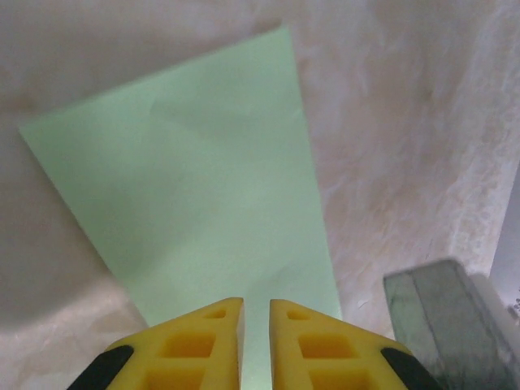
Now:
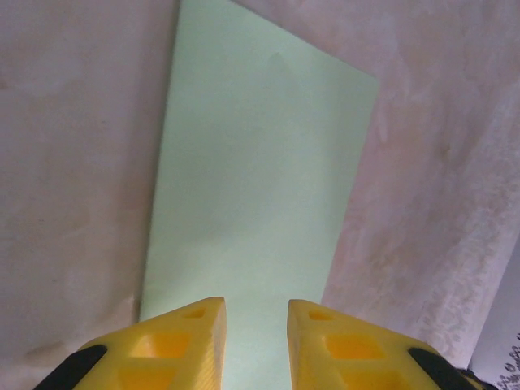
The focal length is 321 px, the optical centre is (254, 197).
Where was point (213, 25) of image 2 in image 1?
[191, 20]
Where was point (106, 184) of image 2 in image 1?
[127, 175]
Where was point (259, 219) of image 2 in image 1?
[262, 185]
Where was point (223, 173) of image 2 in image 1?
[224, 149]
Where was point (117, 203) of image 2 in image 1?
[139, 190]
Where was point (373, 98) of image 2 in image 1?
[349, 56]
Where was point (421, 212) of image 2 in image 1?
[414, 156]
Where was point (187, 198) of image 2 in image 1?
[196, 176]
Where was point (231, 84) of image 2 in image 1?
[217, 69]
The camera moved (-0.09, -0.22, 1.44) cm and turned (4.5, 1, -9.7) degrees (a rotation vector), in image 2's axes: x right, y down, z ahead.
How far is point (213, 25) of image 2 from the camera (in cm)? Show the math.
Match in image 1: (191, 20)
Lens distortion: small
Corrected for the turn = (191, 20) rotated by (-4.5, -1, 9.7) degrees = (215, 43)
Parallax in y = 43 - 25 = 18 px
Pixels from centre = 43 - 197 = -154 px
Depth = (focal length * move down - pixels from centre * move ahead) / parallax = (321 * (-0.22) - (-154) * 1.44) / 18 = (-70.62 - (-221.76)) / 18 = 151.14 / 18 = 8.4 cm
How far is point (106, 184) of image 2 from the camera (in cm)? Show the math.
Match in image 1: (127, 175)
Lens distortion: small
Corrected for the turn = (127, 175) rotated by (-4.5, -1, 9.7) degrees = (125, 178)
Parallax in x = 125 - 106 = 19 px
Pixels from centre = 125 - 254 = -129 px
Depth = (focal length * move right - pixels from centre * move ahead) / parallax = (321 * (-0.09) - (-129) * 1.44) / 19 = (-28.89 - (-185.76)) / 19 = 156.87 / 19 = 8.3 cm
